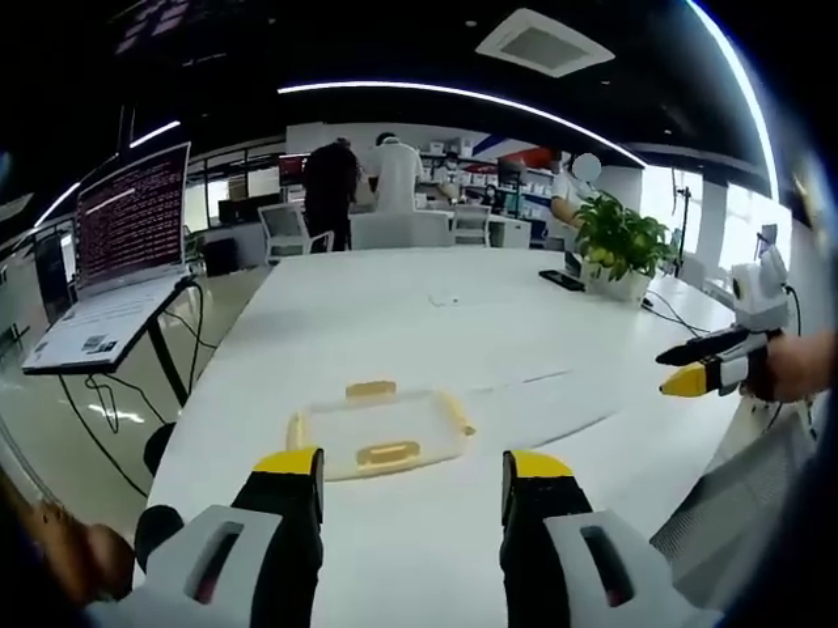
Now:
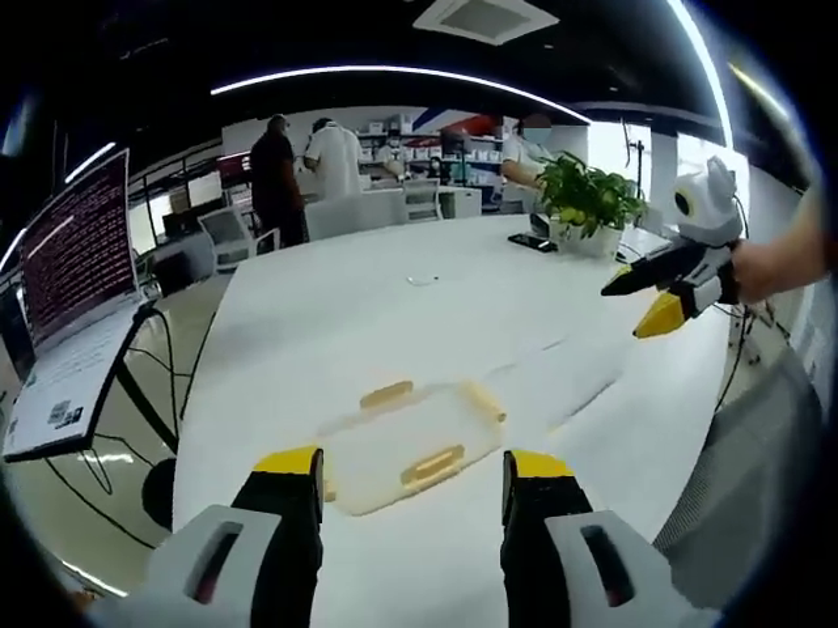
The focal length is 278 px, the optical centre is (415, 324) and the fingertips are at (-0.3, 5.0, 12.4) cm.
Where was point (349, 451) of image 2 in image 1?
[324, 430]
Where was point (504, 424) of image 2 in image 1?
[471, 438]
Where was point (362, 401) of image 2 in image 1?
[347, 389]
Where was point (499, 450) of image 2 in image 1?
[460, 458]
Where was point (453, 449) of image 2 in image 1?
[408, 444]
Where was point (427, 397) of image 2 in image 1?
[405, 399]
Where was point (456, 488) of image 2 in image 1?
[406, 481]
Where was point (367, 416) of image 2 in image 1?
[348, 406]
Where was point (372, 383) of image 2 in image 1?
[363, 380]
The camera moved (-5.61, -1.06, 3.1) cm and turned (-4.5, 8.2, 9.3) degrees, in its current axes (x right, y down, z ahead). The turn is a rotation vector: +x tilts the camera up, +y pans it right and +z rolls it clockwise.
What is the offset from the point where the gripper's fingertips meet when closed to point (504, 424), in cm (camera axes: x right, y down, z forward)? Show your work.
In image 1: (471, 438)
Lens distortion: small
Without the rotation = (471, 438) rotated by (4.5, -8.2, -9.3) degrees = (445, 404)
Parallax in x = 445 - 504 = -59 px
Pixels from centre = 445 - 415 = 30 px
Depth = (focal length * move right - pixels from centre * move ahead) / parallax = (278 * (-5.61) - 30 * 3.1) / (-59) = (-1559.58 - 93) / (-59) = -1652.58 / (-59) = 28.0 cm
Right of the camera ≈ 9.9 cm
Down from the camera ≈ 11.0 cm
From the fingertips = (right, down, depth) - fingertips = (9.9, 11.0, 28.0) - (-0.3, 5.0, 12.4) = (10.2, 6.0, 15.6) cm
Is that point where the fingertips would close? no
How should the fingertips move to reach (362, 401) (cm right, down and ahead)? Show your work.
In image 1: (347, 389)
Lens distortion: small
Without the rotation = (347, 389) rotated by (4.5, -8.2, -9.3) degrees = (315, 382)
Parallax in x = 315 - 362 = -47 px
Pixels from centre = 315 - 415 = -100 px
Depth = (focal length * move right - pixels from centre * move ahead) / parallax = (278 * (-5.61) - (-100) * 3.1) / (-47) = (-1559.58 - (-310)) / (-47) = -1249.58 / (-47) = 26.6 cm
Right of the camera ≈ -5.3 cm
Down from the camera ≈ 7.6 cm
From the fingertips = (right, down, depth) - fingertips = (-5.3, 7.6, 26.6) - (-0.3, 5.0, 12.4) = (-5.0, 2.6, 14.2) cm
Is that point where the fingertips would close? no
